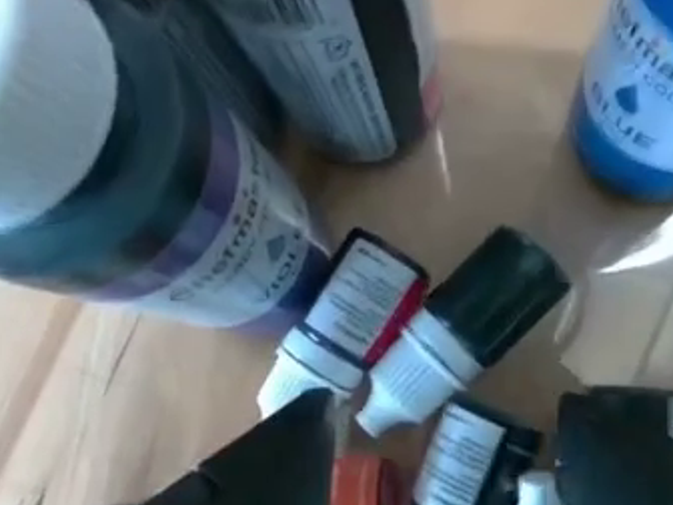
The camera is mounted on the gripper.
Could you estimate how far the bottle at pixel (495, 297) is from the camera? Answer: 4.9 in
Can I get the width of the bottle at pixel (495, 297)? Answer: 0.6 in
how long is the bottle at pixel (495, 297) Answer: 1.9 in
